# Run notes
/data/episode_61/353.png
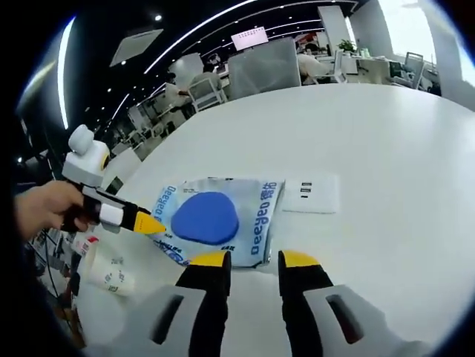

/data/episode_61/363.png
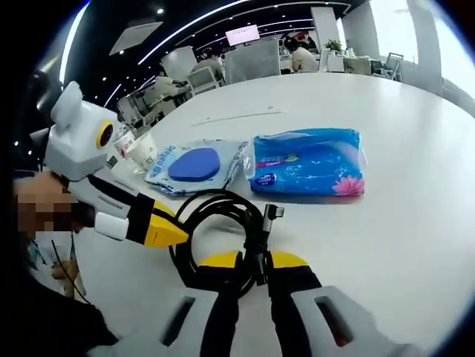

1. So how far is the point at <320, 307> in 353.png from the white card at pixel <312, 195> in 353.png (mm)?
158
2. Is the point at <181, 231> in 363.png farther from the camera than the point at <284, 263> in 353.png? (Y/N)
Y
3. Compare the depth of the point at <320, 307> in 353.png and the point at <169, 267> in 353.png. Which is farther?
point at <169, 267> in 353.png
